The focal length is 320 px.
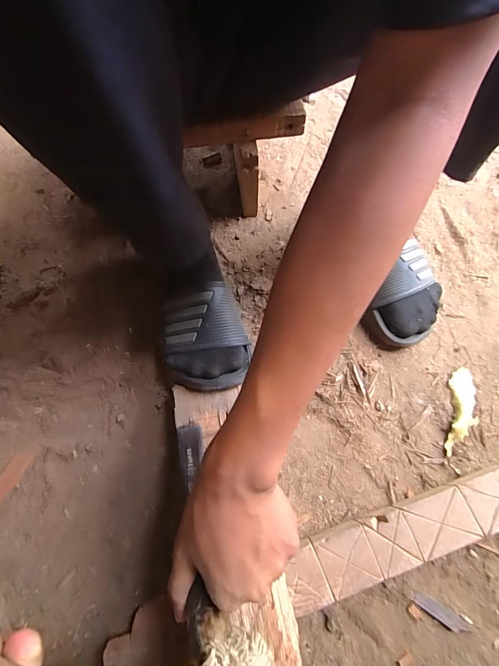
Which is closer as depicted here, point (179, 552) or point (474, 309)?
point (179, 552)

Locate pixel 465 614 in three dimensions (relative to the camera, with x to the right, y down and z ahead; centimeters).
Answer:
(22.3, 28.9, 33.4)

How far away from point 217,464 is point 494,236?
62.4cm

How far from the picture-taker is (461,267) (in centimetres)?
52.3

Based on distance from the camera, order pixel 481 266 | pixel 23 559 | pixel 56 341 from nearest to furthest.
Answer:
pixel 23 559, pixel 56 341, pixel 481 266

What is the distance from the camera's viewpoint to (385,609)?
0.34m

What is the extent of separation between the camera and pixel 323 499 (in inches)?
14.91

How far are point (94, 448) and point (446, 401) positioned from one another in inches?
17.74

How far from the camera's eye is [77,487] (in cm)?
39.2

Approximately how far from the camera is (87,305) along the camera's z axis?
1.536 feet

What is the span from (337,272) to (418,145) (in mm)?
71

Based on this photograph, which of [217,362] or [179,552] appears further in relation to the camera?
[217,362]

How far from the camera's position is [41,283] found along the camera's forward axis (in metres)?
0.49

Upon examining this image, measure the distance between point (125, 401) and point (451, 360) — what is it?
44.1 centimetres

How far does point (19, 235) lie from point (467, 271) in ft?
2.38

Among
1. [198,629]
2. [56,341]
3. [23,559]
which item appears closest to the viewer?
[198,629]

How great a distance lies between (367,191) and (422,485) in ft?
1.17

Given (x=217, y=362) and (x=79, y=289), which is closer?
(x=217, y=362)

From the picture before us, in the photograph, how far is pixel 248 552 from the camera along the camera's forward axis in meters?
0.21

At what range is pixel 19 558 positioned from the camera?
1.205 feet

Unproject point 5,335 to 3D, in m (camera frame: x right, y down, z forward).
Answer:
(-0.349, 0.004, 0.464)

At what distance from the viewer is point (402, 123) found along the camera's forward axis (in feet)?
0.52

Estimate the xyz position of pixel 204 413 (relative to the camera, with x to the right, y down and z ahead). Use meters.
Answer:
(-0.049, 0.089, 0.358)
